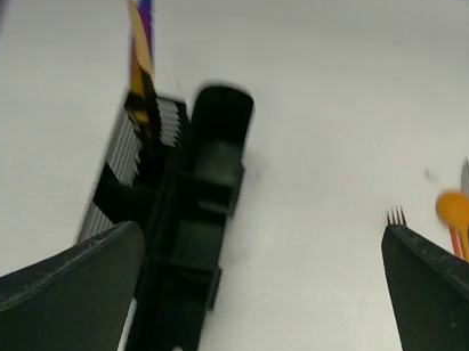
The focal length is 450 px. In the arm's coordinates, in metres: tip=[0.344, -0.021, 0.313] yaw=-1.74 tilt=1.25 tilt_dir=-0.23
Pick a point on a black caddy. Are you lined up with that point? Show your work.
Black caddy: pixel (192, 186)
Spot straight below the gripper: (220, 305)
Offset right in the image ≈ -0.030 m
Offset up in the image ≈ 0.089 m
Image right, in the arm's axes = (cos(yaw), sin(yaw)) = (cos(-1.74), sin(-1.74)) = (-0.168, -0.986)
Image up, in the arm's axes = (-sin(yaw), cos(yaw)) = (0.986, -0.168)
Move = offset right × image right + offset up × image up = -0.030 × (-0.168, -0.986) + 0.089 × (0.986, -0.168) = (0.093, 0.015) m
Target = tip + move = (0.344, -0.021) + (0.093, 0.015) = (0.437, -0.006) m
Length of the move = √(0.093² + 0.015²) = 0.094 m
Lined up (within 0.02 m)? 0.094 ≥ 0.02, so no
